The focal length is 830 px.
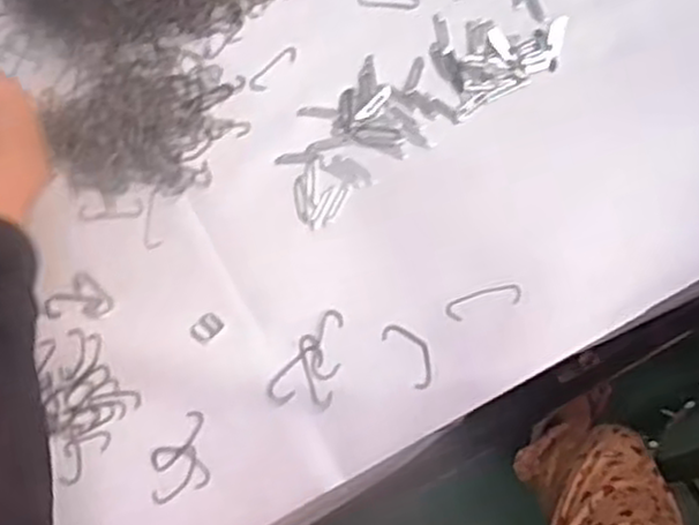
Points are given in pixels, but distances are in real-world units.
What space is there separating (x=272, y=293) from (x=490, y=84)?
0.21 metres

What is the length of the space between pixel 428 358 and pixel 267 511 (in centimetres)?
13.4

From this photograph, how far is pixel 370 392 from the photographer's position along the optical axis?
51.3 centimetres

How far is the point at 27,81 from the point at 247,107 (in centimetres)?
16.7

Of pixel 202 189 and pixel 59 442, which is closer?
pixel 59 442

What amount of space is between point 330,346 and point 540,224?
0.16 m

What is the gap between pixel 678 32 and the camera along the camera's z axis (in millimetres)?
594

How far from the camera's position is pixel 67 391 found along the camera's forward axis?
1.734ft

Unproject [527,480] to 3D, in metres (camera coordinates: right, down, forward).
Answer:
(0.247, 0.302, 1.150)

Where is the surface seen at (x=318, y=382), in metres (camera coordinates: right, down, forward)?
(-0.019, 0.074, 0.517)

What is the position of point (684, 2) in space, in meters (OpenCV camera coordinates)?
(0.245, -0.190, 0.600)

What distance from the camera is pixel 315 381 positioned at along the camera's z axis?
1.699 ft

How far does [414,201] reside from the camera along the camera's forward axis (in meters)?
0.56

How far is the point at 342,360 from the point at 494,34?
0.27 m

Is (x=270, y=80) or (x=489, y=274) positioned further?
(x=270, y=80)

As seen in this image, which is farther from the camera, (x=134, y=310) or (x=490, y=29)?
(x=490, y=29)

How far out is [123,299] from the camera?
54.8 centimetres

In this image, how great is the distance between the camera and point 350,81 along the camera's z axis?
59.1cm

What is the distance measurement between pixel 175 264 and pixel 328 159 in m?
0.12

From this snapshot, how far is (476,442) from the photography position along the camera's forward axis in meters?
1.17

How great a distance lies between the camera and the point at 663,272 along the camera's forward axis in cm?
53.2
